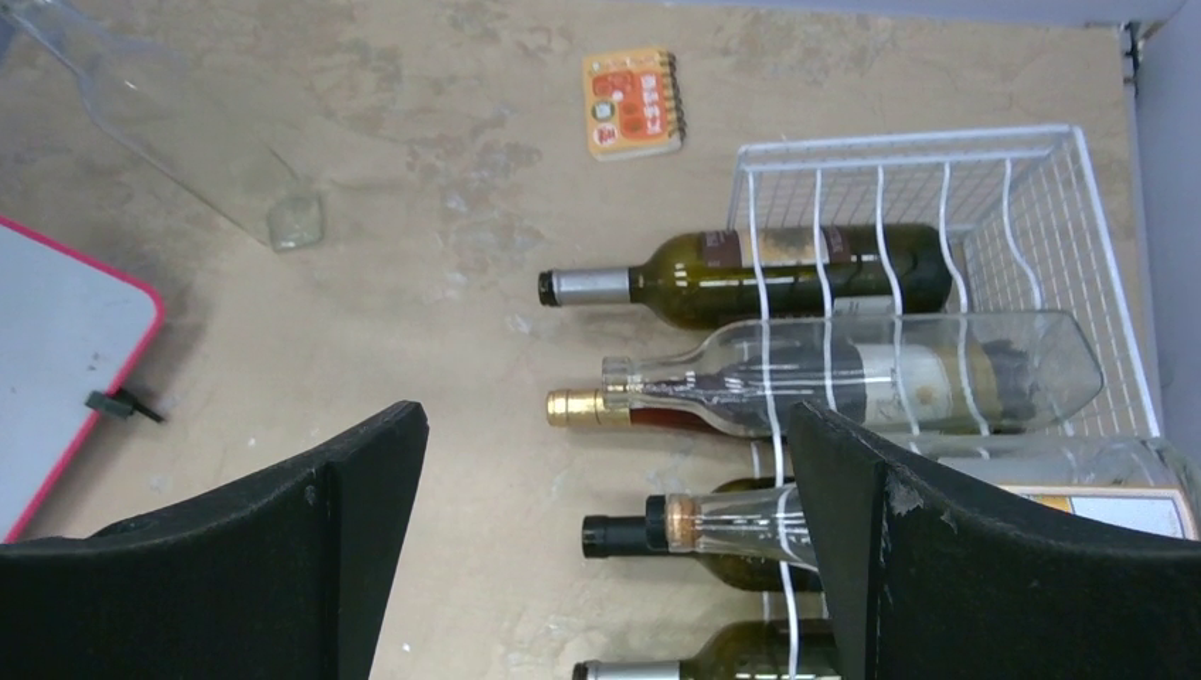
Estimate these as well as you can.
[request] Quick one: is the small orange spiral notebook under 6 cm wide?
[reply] No
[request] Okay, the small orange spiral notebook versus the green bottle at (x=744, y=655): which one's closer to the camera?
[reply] The green bottle
